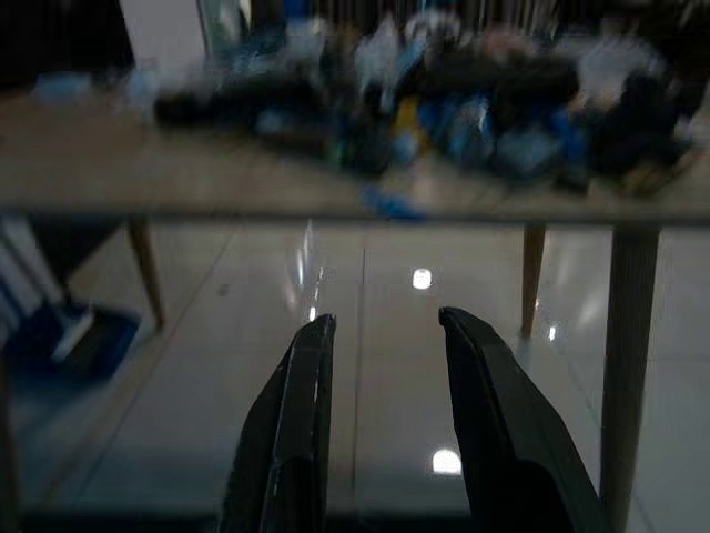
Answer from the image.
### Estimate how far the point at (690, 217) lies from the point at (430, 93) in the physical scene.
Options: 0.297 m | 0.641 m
0.297 m

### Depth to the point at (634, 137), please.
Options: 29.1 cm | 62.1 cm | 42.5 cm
42.5 cm

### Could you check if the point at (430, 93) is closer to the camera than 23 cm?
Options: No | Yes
No

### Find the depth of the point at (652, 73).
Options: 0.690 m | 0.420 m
0.420 m

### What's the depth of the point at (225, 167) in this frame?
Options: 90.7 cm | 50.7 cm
50.7 cm

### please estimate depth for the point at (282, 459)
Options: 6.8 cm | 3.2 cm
6.8 cm

